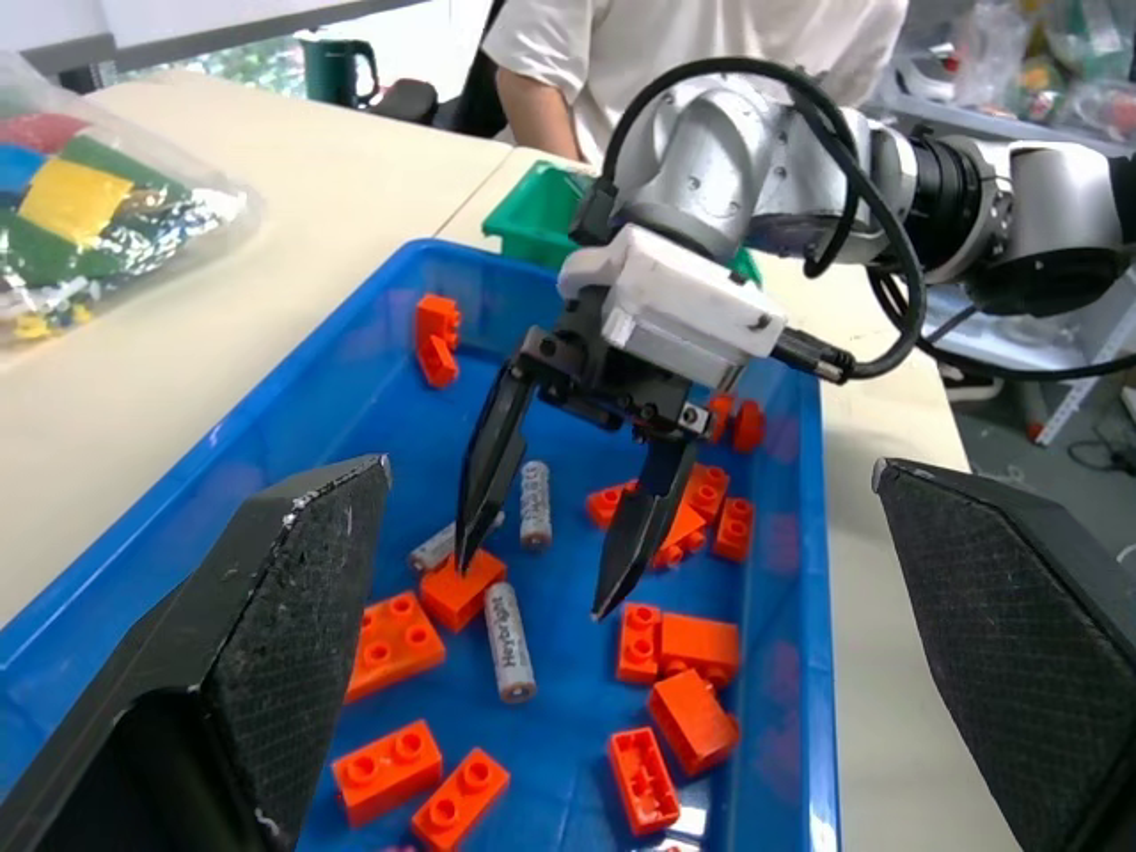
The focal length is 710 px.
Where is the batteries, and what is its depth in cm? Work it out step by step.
Pixel: (510, 639)
Edges: (496, 585), (520, 702)
Apparent span = sqrt((520 - 496)^2 + (702 - 585)^2) = 119 px
Physical span ≈ 4.4 cm
Depth = focal length * physical span / apparent span = 710 * 4.4 / 119 = 26.3 cm
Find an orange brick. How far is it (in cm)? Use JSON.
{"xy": [462, 588], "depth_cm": 26.8}
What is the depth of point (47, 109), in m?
0.465
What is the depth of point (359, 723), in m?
0.237
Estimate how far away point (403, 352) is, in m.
0.392
